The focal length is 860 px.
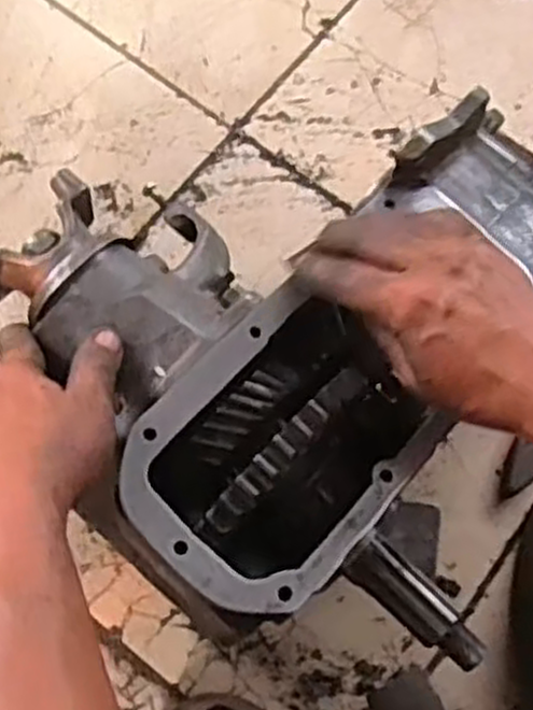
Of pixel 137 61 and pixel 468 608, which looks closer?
pixel 468 608

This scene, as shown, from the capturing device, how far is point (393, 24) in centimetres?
82.9

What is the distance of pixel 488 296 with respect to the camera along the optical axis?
0.42m

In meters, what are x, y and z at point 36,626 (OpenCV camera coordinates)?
(-0.084, 0.098, 0.316)

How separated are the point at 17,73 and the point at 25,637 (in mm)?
614

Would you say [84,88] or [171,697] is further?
[84,88]

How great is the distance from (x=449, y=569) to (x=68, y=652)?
434 mm

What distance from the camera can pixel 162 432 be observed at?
0.45 m

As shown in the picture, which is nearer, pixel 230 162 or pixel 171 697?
pixel 171 697

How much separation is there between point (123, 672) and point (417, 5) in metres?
0.66

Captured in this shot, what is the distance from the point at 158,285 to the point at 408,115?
399 millimetres

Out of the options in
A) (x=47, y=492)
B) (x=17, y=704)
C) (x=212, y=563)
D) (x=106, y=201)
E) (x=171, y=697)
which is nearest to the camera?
(x=17, y=704)

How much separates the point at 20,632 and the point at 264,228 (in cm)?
49.1

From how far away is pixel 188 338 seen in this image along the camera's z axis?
473 mm

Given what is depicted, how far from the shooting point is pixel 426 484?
707mm

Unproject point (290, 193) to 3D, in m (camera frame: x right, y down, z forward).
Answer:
(0.021, -0.146, 0.770)

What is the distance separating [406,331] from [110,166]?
433mm

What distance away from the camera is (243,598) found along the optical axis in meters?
0.42

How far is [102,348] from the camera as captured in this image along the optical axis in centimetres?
46.3

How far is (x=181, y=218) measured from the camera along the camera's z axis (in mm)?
664

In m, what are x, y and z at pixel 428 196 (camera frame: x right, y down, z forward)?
(0.101, -0.099, 0.534)

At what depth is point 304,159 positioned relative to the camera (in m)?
0.78

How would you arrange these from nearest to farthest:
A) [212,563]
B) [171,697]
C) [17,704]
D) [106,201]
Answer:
[17,704] < [212,563] < [171,697] < [106,201]
